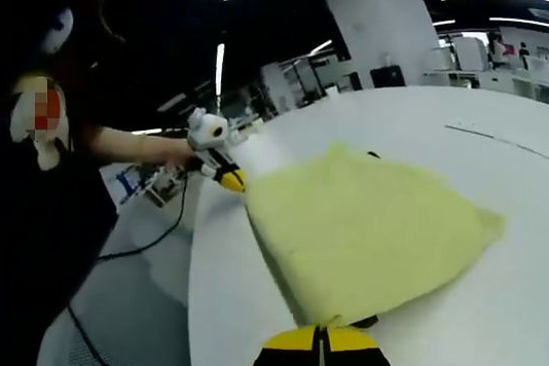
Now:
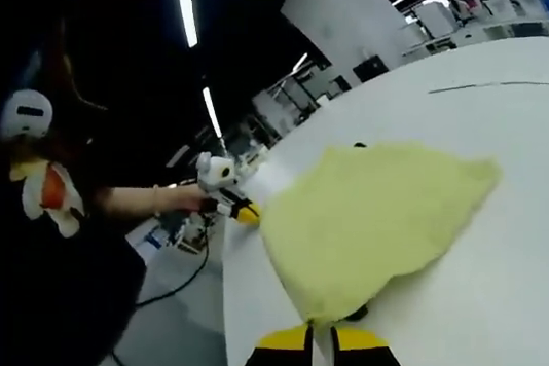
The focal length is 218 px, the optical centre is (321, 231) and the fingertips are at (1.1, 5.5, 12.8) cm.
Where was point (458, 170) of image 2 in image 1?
[470, 213]
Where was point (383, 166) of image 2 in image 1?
[396, 184]
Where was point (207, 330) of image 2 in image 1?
[168, 296]
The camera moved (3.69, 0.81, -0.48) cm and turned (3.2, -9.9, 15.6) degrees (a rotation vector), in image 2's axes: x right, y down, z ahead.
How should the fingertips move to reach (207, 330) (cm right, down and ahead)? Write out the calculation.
Same point in image 1: (168, 296)
Lens distortion: too large to triangulate
Depth by eye ~ 27.9 cm
Right of the camera ~ -17.8 cm
Down from the camera ~ 15.3 cm
From the fingertips = (right, down, depth) - fingertips = (-17.8, 15.3, 27.9) - (1.1, 5.5, 12.8) = (-18.9, 9.8, 15.1) cm
Between the fingers? no
